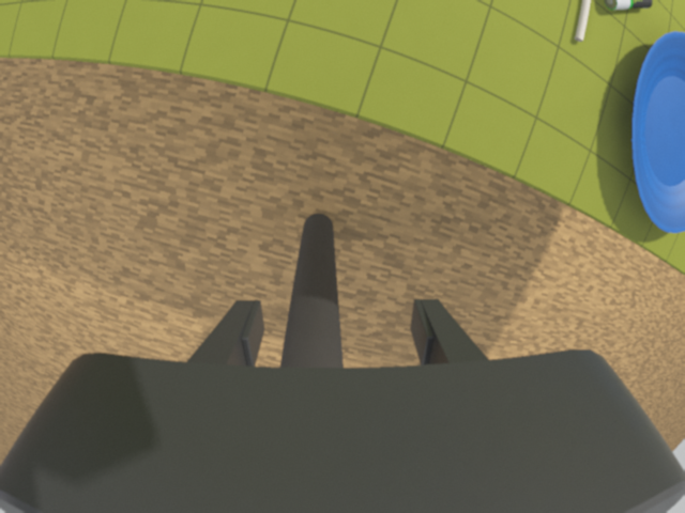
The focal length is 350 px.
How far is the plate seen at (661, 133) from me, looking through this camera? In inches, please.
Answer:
approx. 7.6 in
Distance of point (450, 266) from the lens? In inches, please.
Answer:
approx. 44.1 in
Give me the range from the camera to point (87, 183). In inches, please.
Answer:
approx. 36.9 in
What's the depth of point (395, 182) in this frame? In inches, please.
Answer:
approx. 39.4 in
